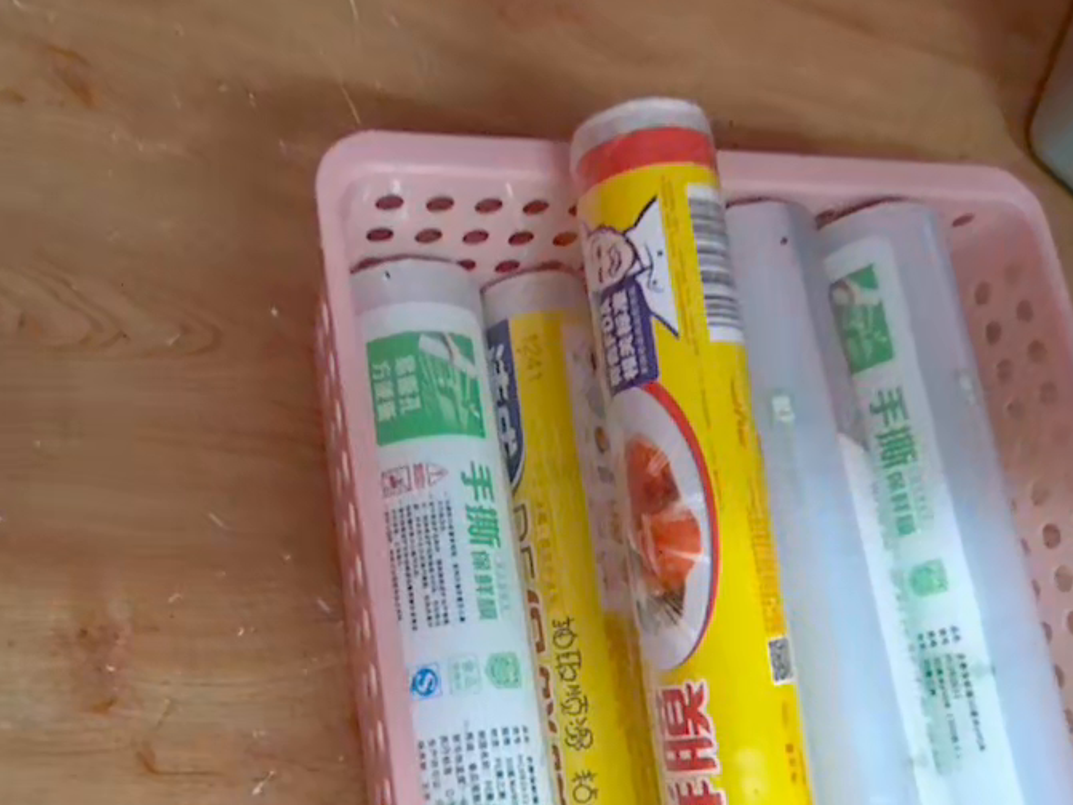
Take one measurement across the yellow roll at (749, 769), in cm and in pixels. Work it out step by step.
Actual span ≈ 3.7 cm
Edges: (662, 783), (806, 761)
Apparent span = sqrt((806 - 662)^2 + (783 - 761)^2) = 146 px
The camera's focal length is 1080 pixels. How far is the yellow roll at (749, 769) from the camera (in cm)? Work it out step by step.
Distance = focal length * actual span / apparent span = 1080 * 3.7 / 146 = 27.4 cm
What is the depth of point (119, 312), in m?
0.340
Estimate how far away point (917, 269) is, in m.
0.350
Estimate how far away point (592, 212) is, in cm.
29.5
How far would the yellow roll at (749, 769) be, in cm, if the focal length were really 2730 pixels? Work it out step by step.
Distance = focal length * actual span / apparent span = 2730 * 3.7 / 146 = 69.2 cm
